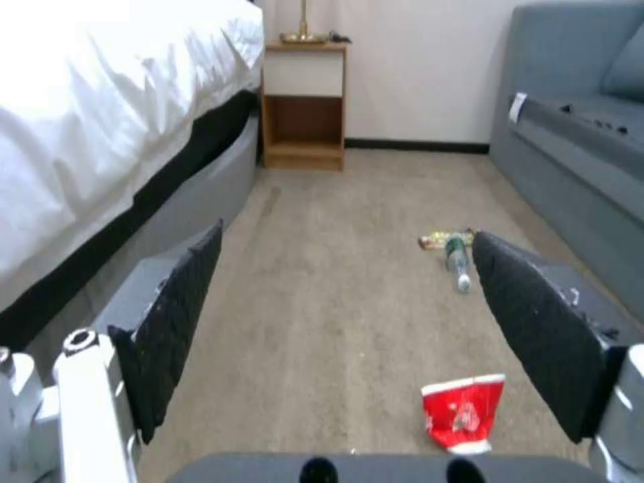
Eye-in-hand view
Range to the surface at (397, 37)?
(A) 172 centimeters (B) 378 centimeters

A

If you measured straight from the surface at (80, 241) to the surface at (397, 37) with a ruler, what would you get?
(A) 165 centimeters (B) 275 centimeters

A

What's the depth of the surface at (520, 439) in this frame?
(A) 131 centimeters (B) 62 centimeters

B

Please tell me the depth of the surface at (399, 37) as seen from the camera.
(A) 172 centimeters (B) 327 centimeters

A

Which one is closer to the lens, the surface at (261, 226) or the surface at (80, 241), in this image?
(A) the surface at (80, 241) (B) the surface at (261, 226)

A

Please tell me the depth of the surface at (261, 130) as seen from the camera.
(A) 280 centimeters (B) 96 centimeters (C) 164 centimeters

C

